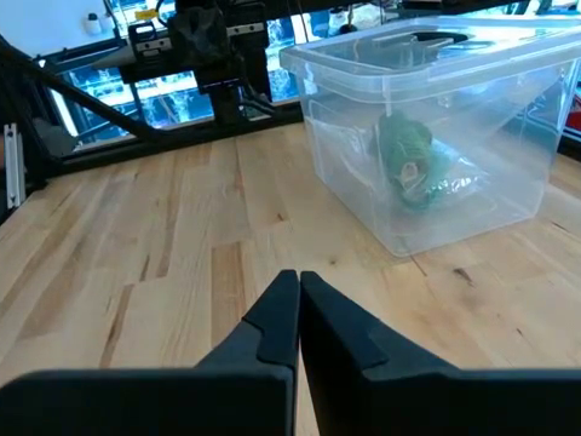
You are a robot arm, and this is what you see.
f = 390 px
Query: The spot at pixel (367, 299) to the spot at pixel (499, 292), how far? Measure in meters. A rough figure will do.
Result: 0.09 meters.
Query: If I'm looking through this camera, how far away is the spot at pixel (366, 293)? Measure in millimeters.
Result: 309 millimeters.
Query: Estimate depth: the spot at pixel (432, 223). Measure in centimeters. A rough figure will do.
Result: 34 centimeters.
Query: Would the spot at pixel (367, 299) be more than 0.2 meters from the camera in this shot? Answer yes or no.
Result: Yes.
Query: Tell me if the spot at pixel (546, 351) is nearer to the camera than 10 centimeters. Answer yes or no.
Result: No.
